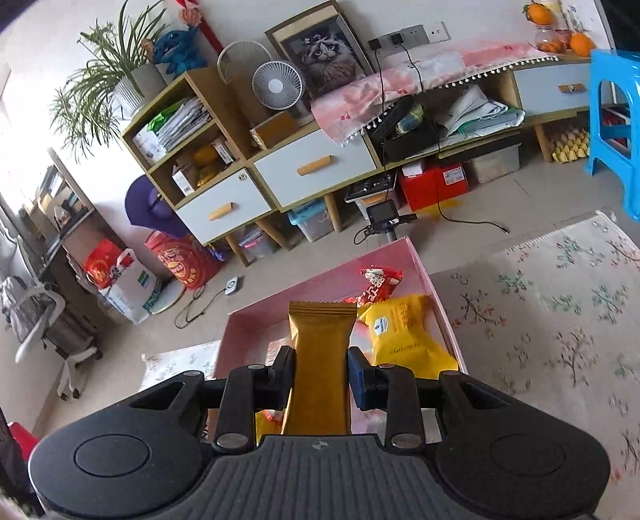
Input: What distance is the yellow packet at (404,332) from the camera at? I need it in m.
Output: 0.222 m
Input: What distance is the spot at (283,325) from the camera at? I need it in m.
Output: 0.375 m
Input: What distance is the spot at (276,283) from the camera at? I need it in m.
Output: 1.079 m
Input: What distance is the pink box at (435,296) from the camera at? I need it in m.
Output: 0.237 m
Input: What distance is the spot at (280,270) from the camera at? I need it in m.
Output: 1.133 m
